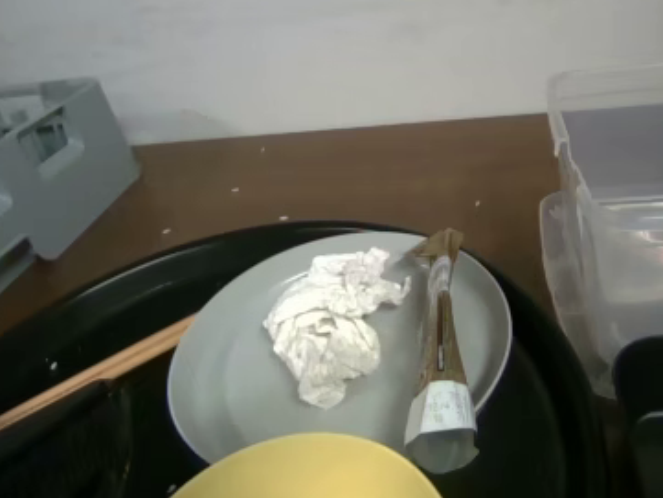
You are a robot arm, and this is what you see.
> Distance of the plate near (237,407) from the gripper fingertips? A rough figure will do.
approximately 25cm
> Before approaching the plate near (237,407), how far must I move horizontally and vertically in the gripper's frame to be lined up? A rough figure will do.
left by 9cm and down by 16cm
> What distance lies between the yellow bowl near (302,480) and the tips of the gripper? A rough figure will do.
approximately 16cm
